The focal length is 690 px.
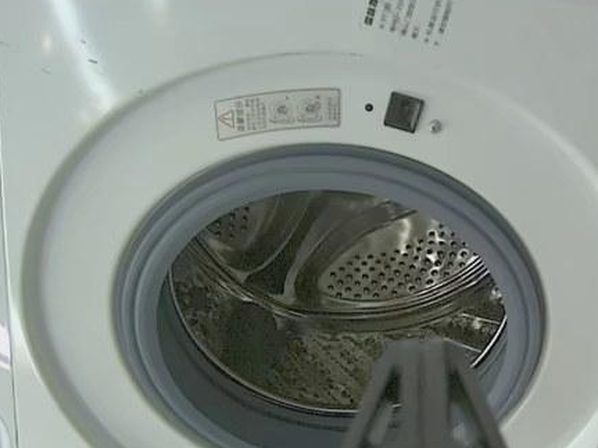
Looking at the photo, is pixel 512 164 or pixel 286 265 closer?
pixel 512 164

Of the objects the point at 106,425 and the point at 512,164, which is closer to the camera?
the point at 512,164

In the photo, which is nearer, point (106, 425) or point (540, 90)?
point (540, 90)

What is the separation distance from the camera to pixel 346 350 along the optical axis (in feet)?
3.103

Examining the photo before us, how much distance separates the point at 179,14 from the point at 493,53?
177 millimetres

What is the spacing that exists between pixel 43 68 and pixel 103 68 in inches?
1.37

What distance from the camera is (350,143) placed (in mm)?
464

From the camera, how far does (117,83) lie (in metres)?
0.438

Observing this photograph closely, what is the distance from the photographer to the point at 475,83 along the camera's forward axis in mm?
413

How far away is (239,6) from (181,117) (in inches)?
3.42

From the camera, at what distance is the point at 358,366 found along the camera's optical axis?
892 mm

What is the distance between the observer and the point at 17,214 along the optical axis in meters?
0.497

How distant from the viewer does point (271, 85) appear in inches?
17.50

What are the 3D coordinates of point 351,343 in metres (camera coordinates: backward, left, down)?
(-0.964, -0.072, 0.168)

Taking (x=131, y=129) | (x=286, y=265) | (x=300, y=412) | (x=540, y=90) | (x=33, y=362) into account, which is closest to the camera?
(x=540, y=90)

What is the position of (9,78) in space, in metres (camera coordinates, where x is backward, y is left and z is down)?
(-0.448, 0.168, -0.083)

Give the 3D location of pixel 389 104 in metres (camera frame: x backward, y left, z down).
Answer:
(-0.441, -0.057, -0.075)

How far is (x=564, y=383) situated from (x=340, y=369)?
0.413m

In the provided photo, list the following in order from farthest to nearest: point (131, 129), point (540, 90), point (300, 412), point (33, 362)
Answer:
point (300, 412)
point (33, 362)
point (131, 129)
point (540, 90)

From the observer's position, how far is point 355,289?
0.968m

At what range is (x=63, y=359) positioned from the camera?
0.583 meters

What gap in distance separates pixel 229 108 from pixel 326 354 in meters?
0.542

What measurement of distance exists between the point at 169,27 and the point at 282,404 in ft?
1.288
